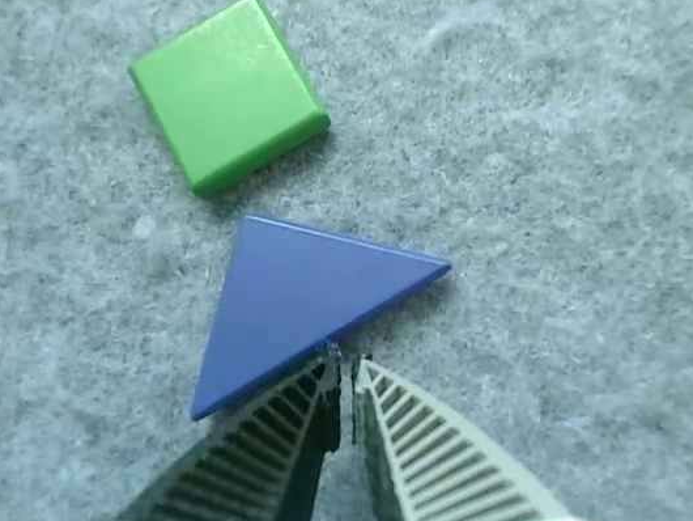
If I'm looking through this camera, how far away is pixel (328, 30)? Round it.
About 6 inches.

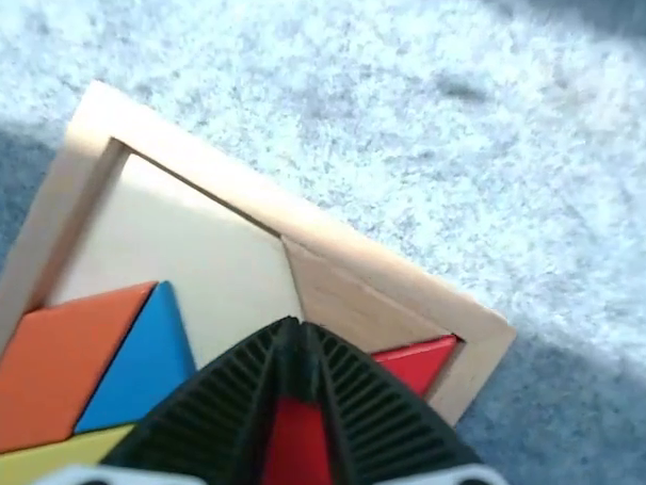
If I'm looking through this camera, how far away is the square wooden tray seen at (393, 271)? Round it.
About 5 inches.

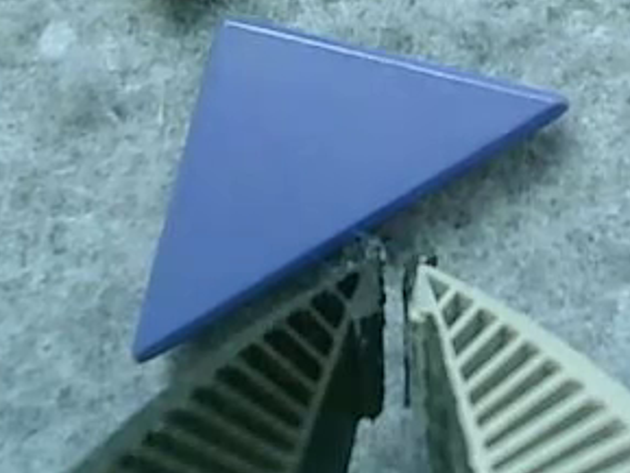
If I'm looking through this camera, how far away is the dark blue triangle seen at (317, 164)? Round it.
About 5 inches.

